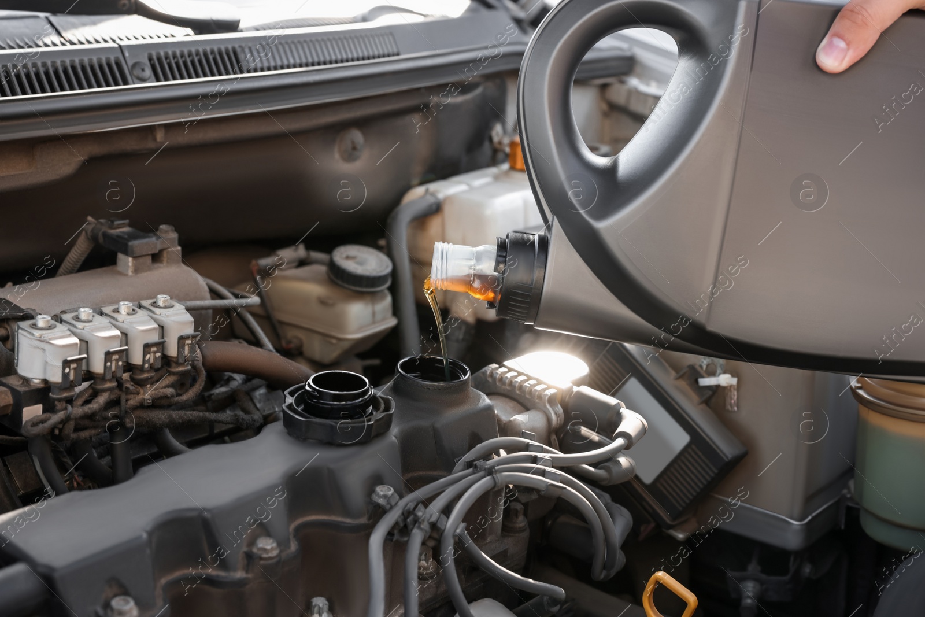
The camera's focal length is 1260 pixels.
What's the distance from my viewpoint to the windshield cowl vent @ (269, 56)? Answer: 1.3 meters
